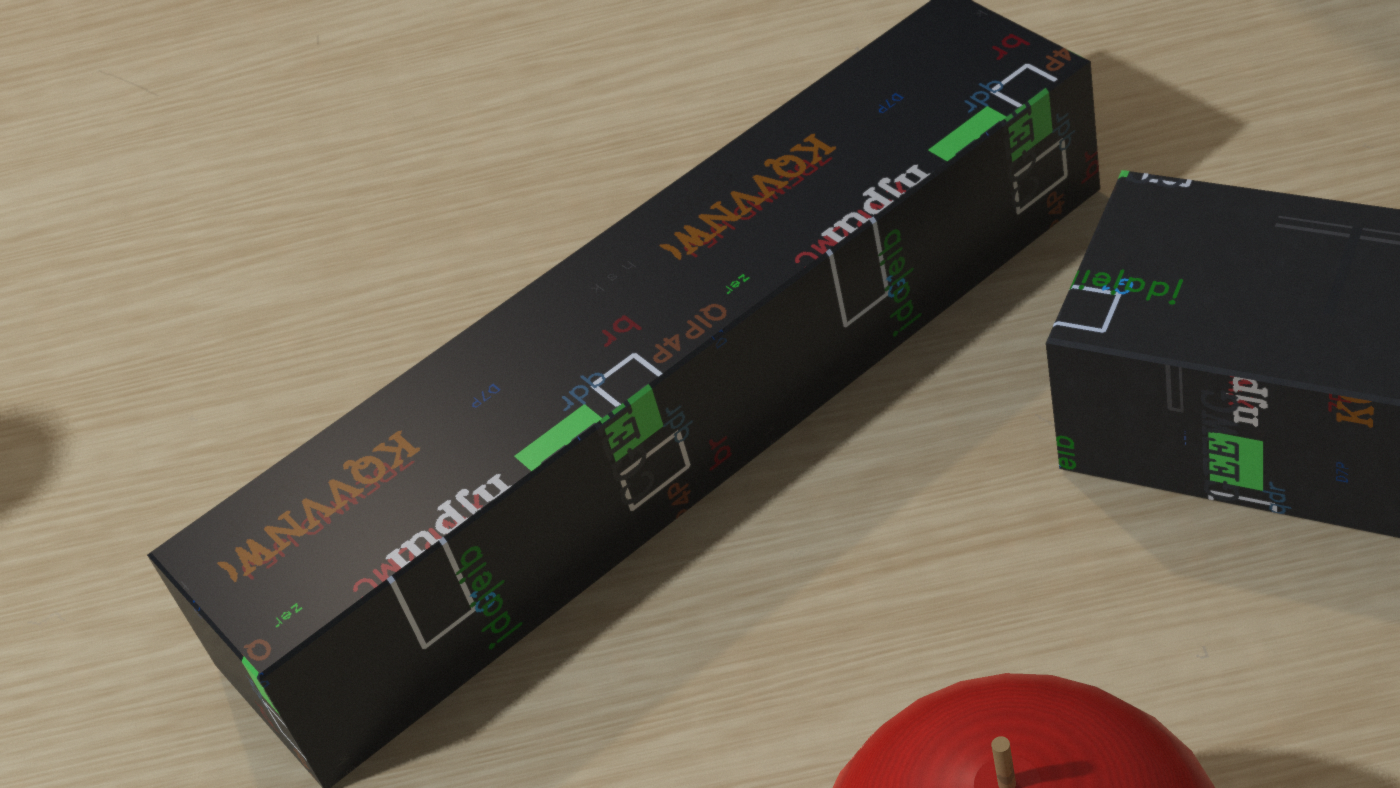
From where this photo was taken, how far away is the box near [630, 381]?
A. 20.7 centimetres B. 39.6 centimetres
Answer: B. 39.6 centimetres
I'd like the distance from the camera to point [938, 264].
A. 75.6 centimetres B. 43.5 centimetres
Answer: B. 43.5 centimetres
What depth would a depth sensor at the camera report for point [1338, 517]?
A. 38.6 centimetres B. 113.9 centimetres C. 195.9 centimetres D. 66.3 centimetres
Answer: A. 38.6 centimetres
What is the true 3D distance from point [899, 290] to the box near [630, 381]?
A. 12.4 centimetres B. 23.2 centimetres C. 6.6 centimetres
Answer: C. 6.6 centimetres
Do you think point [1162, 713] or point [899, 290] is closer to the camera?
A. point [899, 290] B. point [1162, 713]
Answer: B. point [1162, 713]
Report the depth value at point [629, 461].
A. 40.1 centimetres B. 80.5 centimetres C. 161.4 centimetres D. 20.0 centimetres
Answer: A. 40.1 centimetres
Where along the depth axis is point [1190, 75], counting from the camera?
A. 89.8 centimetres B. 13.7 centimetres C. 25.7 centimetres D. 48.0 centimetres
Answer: D. 48.0 centimetres
